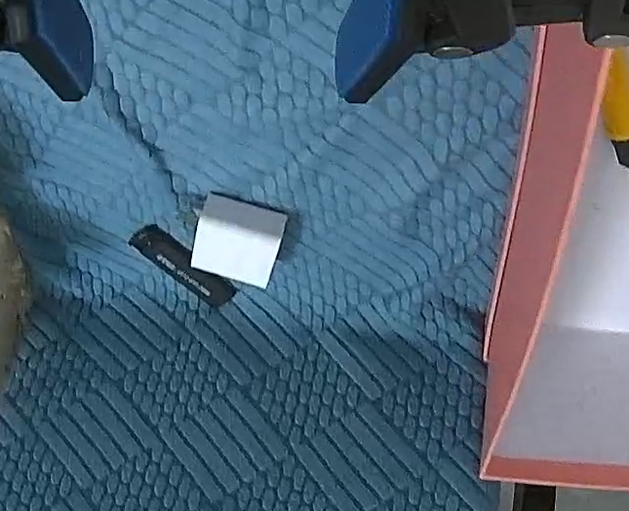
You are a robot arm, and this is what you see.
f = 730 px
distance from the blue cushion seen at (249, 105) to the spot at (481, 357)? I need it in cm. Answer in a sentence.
The estimated distance from the spot at (481, 357) to the blue cushion seen at (249, 105) is 22.9 centimeters.
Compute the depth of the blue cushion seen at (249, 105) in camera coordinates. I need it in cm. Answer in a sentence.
The z-distance from the camera to the blue cushion seen at (249, 105) is 39.8 centimeters.
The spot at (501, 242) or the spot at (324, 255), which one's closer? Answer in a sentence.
Between the spot at (324, 255) and the spot at (501, 242), the one more in the foreground is the spot at (501, 242).
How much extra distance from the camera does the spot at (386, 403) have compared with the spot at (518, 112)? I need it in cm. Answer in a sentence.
The difference in camera distance, the spot at (386, 403) minus the spot at (518, 112), is 11.0 centimeters.
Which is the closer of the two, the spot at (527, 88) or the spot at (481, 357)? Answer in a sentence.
Of the spot at (481, 357) and the spot at (527, 88), the one nearer the lens is the spot at (527, 88).
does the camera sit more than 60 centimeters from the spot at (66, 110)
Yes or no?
No
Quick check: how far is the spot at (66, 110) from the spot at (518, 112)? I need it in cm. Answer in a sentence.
A straight line from the spot at (66, 110) to the spot at (518, 112) would be 26.4 centimeters long.
